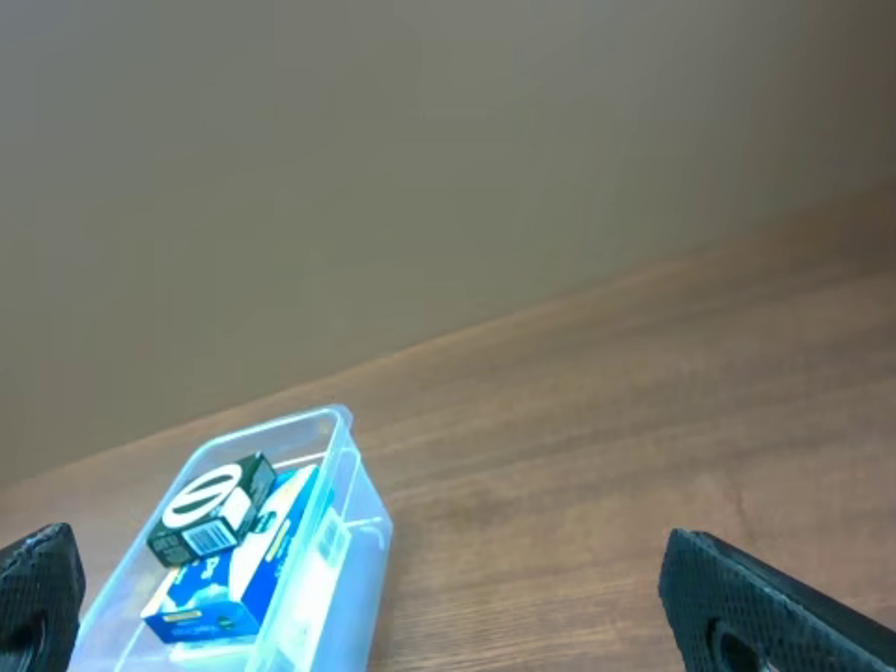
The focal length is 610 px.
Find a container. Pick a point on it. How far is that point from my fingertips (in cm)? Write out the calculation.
Where the fingertips would meet: at (387, 556), depth ≈ 9.5 cm
Container: at (322, 616), depth ≈ 32.3 cm
Ahead = object depth − fingertip depth = 32.3 − 9.5 = 22.8 cm
Right of the fingertips ≈ -3.5 cm
Down from the fingertips ≈ 11.7 cm
Total distance = √(ahead² + right² + down²) = √(22.8² + (-3.5)² + 11.7²) = 25.9 cm
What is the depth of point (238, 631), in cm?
33.9
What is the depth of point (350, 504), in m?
0.386
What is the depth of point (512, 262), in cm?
62.6
